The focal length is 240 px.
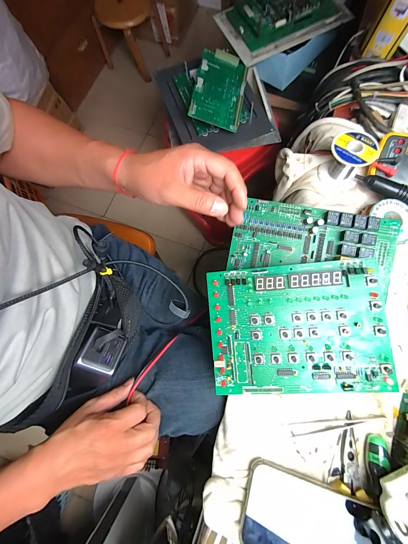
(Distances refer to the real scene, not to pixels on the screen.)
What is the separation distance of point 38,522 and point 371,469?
0.902 meters

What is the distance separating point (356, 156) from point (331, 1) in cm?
58.1

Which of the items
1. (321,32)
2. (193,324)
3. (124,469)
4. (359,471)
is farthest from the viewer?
(321,32)

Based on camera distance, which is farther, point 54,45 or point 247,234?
point 54,45

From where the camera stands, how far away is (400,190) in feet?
1.068

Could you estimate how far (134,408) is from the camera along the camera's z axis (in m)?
0.344

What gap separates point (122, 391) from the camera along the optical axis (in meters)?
0.375

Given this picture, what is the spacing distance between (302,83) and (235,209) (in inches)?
28.21

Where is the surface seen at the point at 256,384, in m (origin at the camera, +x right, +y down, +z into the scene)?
(0.069, 0.141, 0.315)

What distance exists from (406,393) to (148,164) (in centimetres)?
43.5

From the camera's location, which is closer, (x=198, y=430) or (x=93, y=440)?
(x=93, y=440)

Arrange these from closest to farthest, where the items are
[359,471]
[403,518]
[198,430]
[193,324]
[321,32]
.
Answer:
[403,518]
[359,471]
[198,430]
[193,324]
[321,32]

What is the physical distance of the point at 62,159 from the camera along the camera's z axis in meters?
0.289

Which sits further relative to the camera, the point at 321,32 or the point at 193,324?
the point at 321,32

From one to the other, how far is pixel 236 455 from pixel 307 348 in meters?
0.162

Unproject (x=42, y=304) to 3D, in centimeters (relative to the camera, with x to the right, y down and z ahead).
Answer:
(-17.5, 3.3, 27.6)

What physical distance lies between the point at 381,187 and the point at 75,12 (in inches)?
55.62

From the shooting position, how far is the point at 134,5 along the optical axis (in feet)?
3.121

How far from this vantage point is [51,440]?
324 mm

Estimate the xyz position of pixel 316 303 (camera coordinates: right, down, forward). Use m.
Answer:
(0.146, 0.038, 0.299)

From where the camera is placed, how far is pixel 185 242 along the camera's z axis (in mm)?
1074

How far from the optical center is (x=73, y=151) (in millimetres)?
281

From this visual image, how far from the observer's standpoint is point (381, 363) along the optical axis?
28.0 centimetres
